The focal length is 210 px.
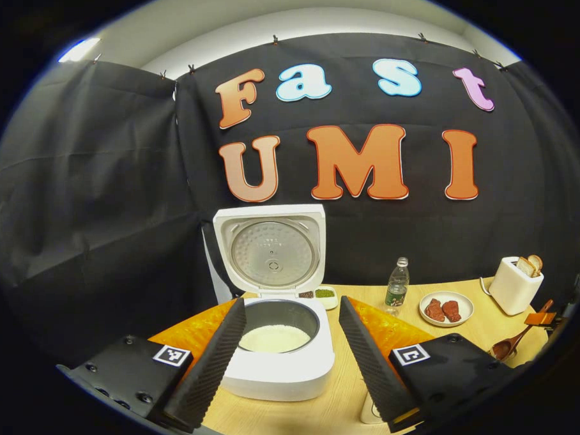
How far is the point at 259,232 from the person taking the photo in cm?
44.9

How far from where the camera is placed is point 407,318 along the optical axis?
1.587 feet

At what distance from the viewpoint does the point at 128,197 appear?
67.1 centimetres

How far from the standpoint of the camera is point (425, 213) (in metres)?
0.645

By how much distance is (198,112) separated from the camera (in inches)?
38.41

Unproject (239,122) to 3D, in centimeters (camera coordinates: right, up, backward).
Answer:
(-24.8, 52.7, -88.1)

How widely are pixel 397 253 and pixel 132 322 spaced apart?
117.0 centimetres

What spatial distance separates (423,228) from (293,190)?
1.843ft

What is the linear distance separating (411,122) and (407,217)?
0.412 meters

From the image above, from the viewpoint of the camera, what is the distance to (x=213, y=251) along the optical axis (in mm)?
1181

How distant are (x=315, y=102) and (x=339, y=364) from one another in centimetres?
100.3

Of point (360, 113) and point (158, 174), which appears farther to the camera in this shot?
point (158, 174)

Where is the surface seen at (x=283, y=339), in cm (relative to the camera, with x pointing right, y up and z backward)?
(-1.5, -35.3, -43.4)

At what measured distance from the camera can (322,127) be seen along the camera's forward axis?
720mm

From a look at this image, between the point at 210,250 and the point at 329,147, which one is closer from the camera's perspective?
the point at 329,147

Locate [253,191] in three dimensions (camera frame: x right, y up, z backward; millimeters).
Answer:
(-175, 138, -952)

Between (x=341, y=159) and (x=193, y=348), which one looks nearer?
(x=193, y=348)

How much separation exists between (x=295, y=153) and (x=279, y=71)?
499mm

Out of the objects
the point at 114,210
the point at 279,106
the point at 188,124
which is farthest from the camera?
the point at 188,124

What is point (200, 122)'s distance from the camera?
0.990m

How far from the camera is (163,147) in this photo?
89.0cm

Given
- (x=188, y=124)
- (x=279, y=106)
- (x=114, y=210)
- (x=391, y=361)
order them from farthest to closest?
(x=188, y=124) → (x=279, y=106) → (x=114, y=210) → (x=391, y=361)

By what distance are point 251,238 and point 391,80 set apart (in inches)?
33.08
